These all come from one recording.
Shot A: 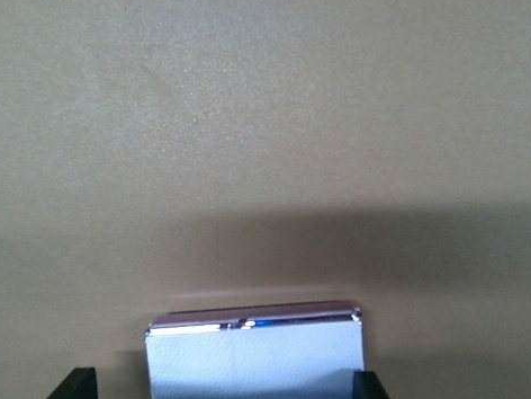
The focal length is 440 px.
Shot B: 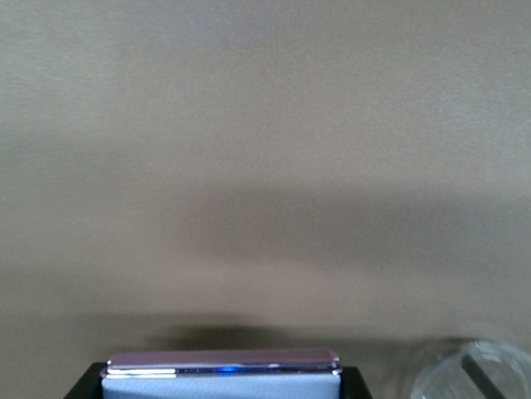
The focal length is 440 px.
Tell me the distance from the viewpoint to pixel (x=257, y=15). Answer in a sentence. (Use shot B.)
The camera is 165 mm from pixel (x=257, y=15).

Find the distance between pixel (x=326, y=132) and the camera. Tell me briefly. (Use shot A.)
Somewhere near 154 mm.

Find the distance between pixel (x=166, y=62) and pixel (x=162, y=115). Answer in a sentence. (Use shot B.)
They're about 20 mm apart.

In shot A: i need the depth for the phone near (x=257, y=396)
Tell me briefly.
Maybe 148 mm.

